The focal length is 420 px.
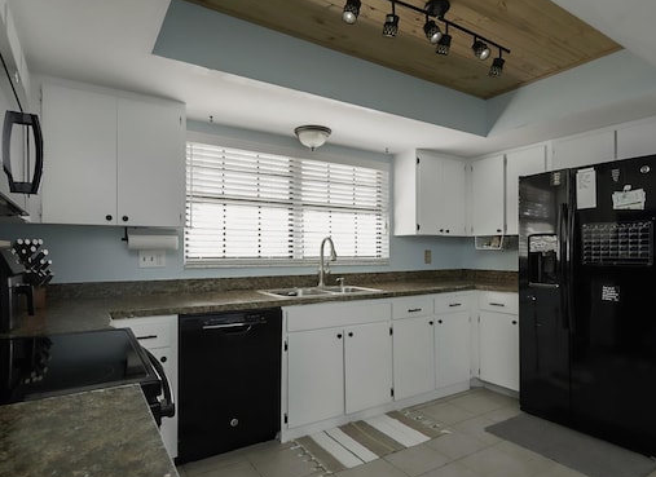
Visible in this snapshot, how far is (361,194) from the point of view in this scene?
3.83m

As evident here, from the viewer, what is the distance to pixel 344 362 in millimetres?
2881

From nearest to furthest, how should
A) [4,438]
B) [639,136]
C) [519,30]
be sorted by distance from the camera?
[4,438], [519,30], [639,136]

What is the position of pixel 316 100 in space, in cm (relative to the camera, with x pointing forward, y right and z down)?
(256, -7, -85)

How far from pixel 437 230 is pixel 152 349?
2.63 m

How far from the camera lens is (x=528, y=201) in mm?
3047

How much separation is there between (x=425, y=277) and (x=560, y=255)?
1.52 meters

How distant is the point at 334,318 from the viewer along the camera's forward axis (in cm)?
283

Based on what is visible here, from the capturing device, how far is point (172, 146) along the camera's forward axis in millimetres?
2569

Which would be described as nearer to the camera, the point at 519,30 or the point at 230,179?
the point at 519,30

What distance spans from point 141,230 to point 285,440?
1.61 meters

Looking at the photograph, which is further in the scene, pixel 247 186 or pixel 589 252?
pixel 247 186

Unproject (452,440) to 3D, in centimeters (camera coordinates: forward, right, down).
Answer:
(269, 80, 129)

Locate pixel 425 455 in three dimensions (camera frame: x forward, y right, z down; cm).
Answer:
(249, 58, 129)

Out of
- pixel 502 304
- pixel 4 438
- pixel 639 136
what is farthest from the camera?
pixel 502 304

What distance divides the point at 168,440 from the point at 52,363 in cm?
130

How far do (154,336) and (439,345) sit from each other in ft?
7.18

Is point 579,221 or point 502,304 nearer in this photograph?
point 579,221

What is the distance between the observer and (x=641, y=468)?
2304mm

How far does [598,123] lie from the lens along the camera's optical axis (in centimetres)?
297

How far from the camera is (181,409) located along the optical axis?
7.55 feet

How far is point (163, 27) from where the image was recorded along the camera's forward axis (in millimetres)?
2014

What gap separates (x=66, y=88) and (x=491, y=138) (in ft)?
9.76
